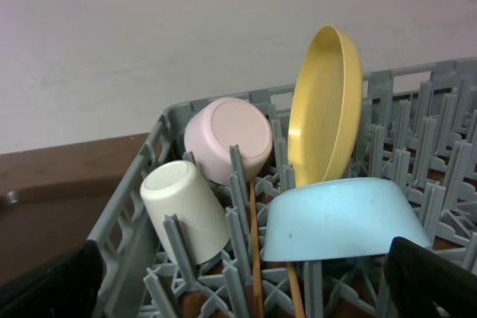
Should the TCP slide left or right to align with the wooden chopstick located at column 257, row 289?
Right
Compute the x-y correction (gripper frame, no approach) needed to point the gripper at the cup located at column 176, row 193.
Left by 2.1 inches; down by 2.4 inches
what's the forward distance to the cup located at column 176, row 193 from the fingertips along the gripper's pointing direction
About 5.7 inches
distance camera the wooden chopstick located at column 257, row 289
About 9.7 inches
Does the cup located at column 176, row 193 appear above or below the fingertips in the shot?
Above
